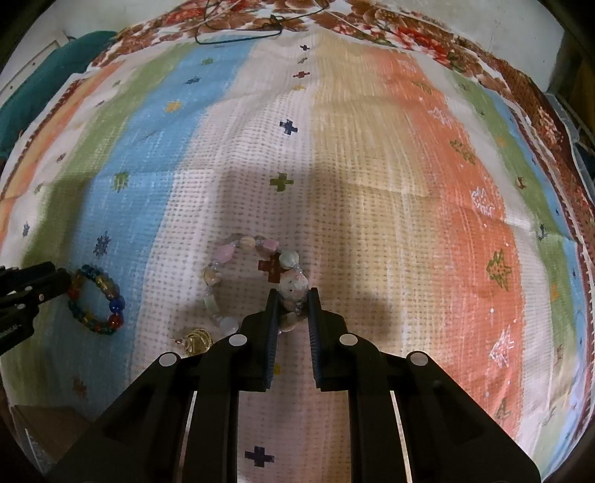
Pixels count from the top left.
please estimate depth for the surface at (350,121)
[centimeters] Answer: That's 18.3 cm.
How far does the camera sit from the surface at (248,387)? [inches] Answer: About 2.5 in.
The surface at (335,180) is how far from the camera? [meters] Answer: Looks like 0.153 m.
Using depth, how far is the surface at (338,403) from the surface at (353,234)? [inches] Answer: Close to 3.9 in.
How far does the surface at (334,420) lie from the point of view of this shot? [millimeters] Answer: I'd estimate 94 mm.
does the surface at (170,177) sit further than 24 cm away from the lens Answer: No
